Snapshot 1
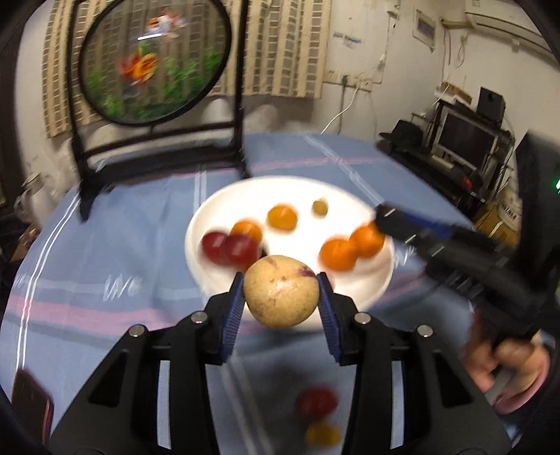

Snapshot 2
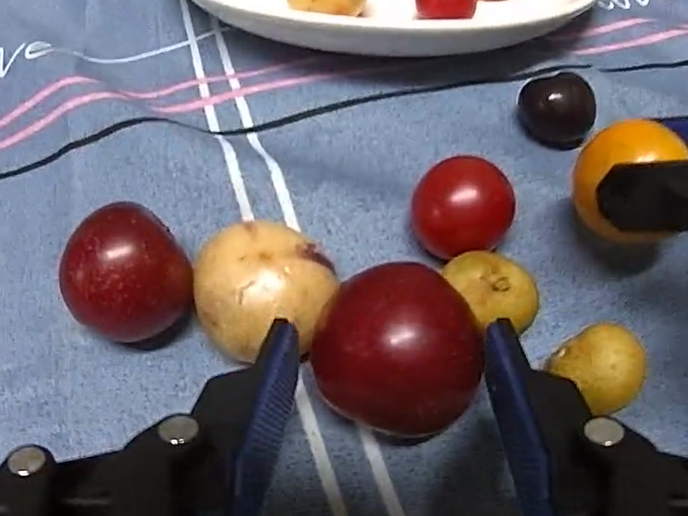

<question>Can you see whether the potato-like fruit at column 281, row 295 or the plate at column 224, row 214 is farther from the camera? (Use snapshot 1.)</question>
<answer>plate</answer>
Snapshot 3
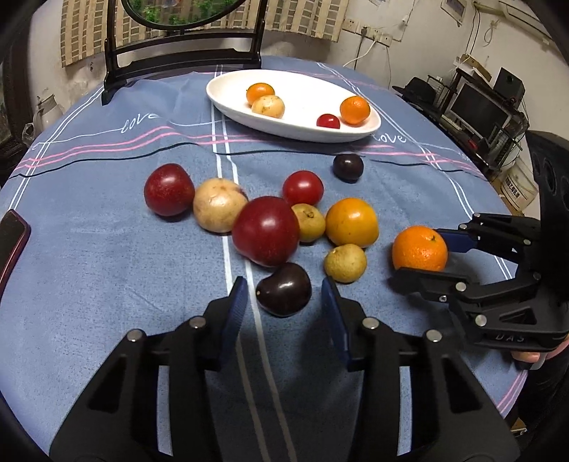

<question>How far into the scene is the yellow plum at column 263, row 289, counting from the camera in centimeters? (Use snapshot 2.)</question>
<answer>12.6</answer>
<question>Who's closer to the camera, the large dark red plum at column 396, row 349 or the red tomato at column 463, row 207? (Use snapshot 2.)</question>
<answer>large dark red plum</answer>
